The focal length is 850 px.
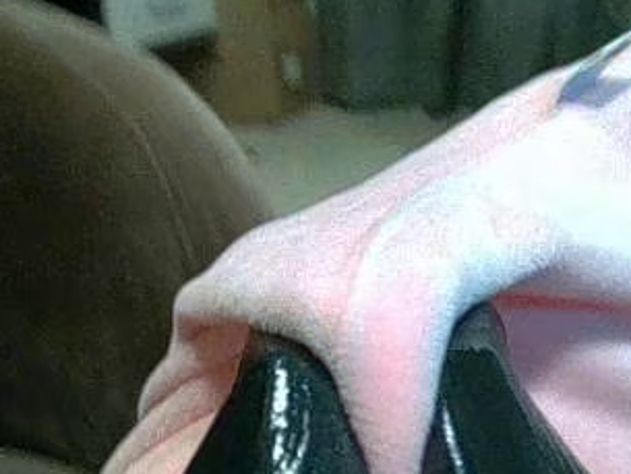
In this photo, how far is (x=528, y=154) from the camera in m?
0.136

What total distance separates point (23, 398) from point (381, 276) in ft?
1.691

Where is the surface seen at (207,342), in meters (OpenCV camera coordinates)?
(-0.014, 0.014, 0.110)

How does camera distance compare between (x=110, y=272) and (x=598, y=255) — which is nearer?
(x=598, y=255)

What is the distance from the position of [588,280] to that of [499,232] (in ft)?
0.073

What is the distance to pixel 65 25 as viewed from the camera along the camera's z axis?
0.563m

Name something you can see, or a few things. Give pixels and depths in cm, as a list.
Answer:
- pink cloth [592,245]: 11.6 cm

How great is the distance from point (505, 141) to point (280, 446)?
91mm

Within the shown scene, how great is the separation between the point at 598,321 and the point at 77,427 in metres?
0.469

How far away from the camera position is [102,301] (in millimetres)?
500

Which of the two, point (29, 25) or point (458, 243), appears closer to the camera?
point (458, 243)

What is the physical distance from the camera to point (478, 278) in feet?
0.288

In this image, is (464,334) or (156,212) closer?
(464,334)

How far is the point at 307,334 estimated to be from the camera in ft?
0.257

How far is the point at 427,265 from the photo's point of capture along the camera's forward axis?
8.2cm

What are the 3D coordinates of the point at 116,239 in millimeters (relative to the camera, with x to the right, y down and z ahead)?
(-117, 1, 493)

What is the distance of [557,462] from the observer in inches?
2.61

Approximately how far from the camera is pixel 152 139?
0.506 m
